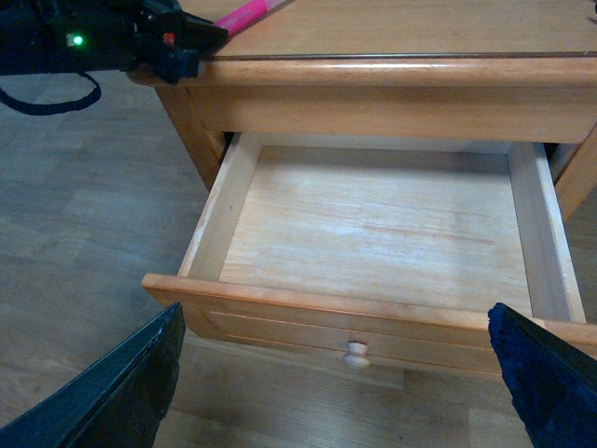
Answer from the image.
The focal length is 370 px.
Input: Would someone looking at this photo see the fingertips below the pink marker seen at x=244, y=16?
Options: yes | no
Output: yes
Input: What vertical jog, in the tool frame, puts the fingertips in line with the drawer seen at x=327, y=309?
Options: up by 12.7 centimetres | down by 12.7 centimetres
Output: down by 12.7 centimetres
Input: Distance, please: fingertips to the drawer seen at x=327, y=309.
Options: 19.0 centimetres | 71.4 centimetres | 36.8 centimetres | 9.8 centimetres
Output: 19.0 centimetres
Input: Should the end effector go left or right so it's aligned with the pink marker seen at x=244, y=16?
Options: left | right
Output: left
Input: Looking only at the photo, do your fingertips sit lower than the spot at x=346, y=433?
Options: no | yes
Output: no
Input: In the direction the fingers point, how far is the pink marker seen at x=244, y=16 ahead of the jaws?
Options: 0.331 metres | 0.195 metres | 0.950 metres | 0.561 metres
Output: 0.331 metres
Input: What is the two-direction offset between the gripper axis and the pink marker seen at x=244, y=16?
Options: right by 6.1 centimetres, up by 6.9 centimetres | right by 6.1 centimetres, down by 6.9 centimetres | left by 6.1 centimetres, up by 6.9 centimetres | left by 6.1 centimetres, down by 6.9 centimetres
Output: left by 6.1 centimetres, up by 6.9 centimetres
